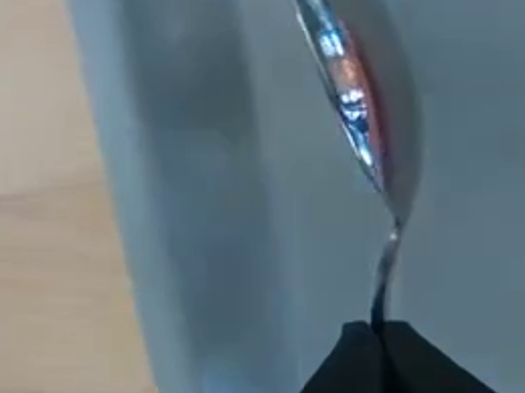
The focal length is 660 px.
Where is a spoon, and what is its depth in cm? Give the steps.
Pixel: (341, 13)
Endpoints: (326, 95), (408, 73)
Size in the image = √((408 − 326)² + (95 − 73)²) = 85 px
True size ≈ 1.5 cm
Depth = focal length × true size ÷ size in the image = 660 × 1.5 ÷ 85 = 11.6 cm
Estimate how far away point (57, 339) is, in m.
0.149
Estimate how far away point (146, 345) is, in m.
0.143
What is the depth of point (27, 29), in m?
0.131
